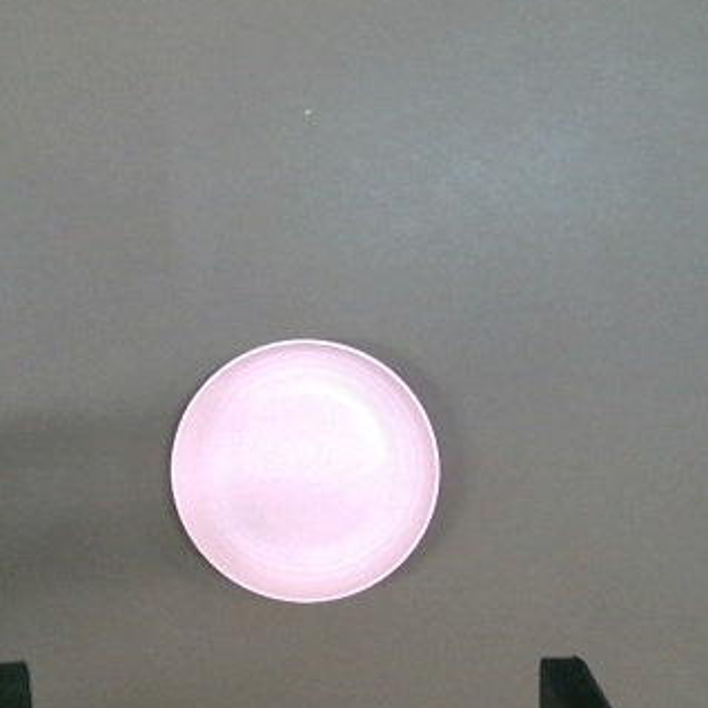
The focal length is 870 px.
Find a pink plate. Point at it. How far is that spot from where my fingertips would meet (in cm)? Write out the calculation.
Where the fingertips would meet: at (286, 675), depth ≈ 16.4 cm
Pink plate: at (306, 448), depth ≈ 65.2 cm
Ahead = object depth − fingertip depth = 65.2 − 16.4 = 48.8 cm
Right of the fingertips ≈ -1.7 cm
Down from the fingertips ≈ 0.6 cm
Distance = √(ahead² + right² + down²) = √(48.8² + (-1.7)² + 0.6²) = 48.8 cm
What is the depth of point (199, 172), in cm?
64.2
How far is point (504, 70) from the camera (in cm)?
63.3
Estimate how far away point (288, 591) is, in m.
0.648
